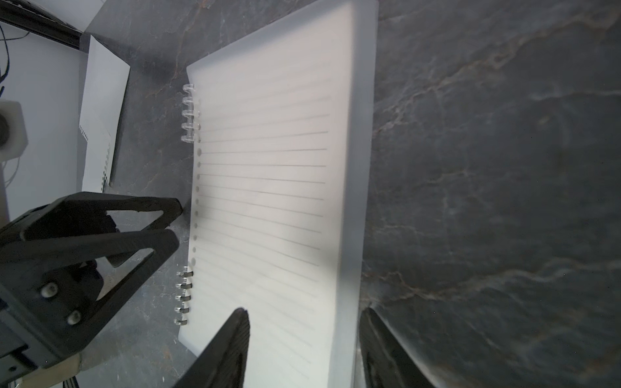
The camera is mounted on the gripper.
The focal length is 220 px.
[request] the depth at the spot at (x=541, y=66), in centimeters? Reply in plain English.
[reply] It's roughly 7.4 centimeters from the lens.
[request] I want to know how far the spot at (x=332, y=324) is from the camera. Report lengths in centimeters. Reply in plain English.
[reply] Looks like 11.3 centimeters.
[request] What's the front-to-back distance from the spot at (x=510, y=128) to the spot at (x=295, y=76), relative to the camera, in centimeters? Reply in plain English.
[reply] It's 4.9 centimeters deeper.
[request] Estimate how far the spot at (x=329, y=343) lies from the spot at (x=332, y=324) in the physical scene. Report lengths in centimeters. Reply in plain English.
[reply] They're about 1.0 centimeters apart.
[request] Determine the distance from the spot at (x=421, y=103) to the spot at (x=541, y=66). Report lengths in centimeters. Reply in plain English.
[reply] Roughly 3.5 centimeters.
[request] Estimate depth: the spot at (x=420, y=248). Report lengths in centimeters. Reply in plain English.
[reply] Roughly 9.3 centimeters.
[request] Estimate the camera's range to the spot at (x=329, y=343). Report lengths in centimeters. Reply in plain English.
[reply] Its depth is about 11.4 centimeters.
